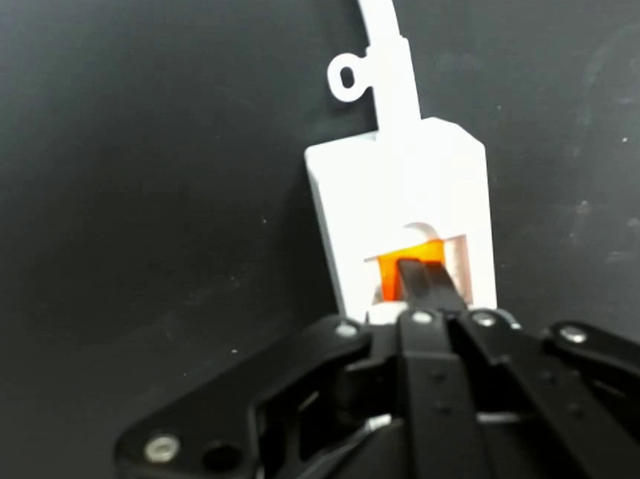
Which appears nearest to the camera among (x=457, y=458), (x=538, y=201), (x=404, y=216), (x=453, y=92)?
(x=457, y=458)

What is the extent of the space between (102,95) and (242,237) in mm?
66

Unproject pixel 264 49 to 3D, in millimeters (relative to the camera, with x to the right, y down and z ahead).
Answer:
(-18, -61, 175)

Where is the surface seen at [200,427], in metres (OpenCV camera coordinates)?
(-0.020, 0.031, 0.090)

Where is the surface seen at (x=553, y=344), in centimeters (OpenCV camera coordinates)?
(5.0, 2.3, 11.7)

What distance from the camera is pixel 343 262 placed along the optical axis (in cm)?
16.4

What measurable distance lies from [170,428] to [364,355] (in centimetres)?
4.6

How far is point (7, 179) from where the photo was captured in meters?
0.179

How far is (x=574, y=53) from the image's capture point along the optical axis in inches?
7.55

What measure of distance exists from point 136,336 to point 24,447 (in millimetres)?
69

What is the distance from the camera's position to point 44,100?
0.562ft

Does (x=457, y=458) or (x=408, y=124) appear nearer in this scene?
(x=457, y=458)

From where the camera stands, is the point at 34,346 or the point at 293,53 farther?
the point at 34,346

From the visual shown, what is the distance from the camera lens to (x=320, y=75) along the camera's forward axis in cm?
18.1

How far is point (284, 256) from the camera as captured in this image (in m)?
0.205

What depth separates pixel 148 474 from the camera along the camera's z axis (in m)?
0.080

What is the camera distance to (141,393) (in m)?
0.219

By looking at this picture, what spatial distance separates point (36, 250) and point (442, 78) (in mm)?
152

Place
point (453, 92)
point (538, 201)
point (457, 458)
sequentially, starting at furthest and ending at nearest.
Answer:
point (538, 201) > point (453, 92) > point (457, 458)

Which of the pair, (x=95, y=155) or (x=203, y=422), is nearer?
(x=203, y=422)

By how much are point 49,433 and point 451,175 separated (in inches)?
7.31

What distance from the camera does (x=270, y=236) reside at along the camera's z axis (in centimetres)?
20.1
